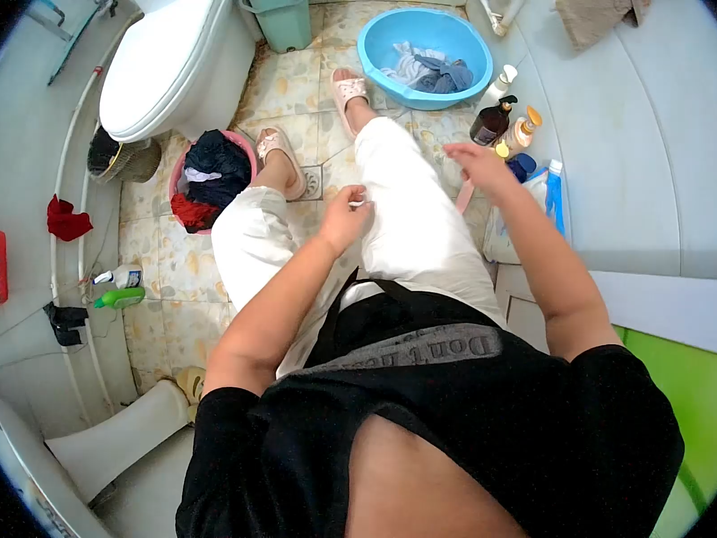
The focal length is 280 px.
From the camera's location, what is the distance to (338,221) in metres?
0.385

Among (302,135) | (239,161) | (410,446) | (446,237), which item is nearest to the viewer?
(410,446)

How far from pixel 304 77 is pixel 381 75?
1.079 feet

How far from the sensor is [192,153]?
24.58 inches

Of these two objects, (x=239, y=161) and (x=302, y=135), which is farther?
(x=302, y=135)

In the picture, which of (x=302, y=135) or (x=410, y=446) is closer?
(x=410, y=446)

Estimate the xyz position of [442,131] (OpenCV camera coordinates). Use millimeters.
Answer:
(262, -429, 755)

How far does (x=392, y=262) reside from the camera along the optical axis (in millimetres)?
407

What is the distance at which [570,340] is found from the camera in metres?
0.226

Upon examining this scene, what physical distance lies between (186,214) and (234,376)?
59.9 cm

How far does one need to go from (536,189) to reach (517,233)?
327 mm

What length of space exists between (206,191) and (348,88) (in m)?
0.482

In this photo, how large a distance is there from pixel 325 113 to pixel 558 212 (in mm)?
723

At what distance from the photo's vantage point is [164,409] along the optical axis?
1.903 feet

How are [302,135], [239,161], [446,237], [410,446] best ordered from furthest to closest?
[302,135] > [239,161] > [446,237] > [410,446]

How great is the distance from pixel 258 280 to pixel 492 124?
70.2 cm

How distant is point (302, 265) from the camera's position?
13.28 inches

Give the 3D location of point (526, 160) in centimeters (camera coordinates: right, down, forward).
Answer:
(42.7, -27.2, 56.4)

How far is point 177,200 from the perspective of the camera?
0.633m

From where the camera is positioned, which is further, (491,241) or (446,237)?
(491,241)

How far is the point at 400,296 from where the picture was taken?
0.355 m

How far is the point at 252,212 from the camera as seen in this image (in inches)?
17.12

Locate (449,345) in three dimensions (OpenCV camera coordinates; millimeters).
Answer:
(70, 60, 201)
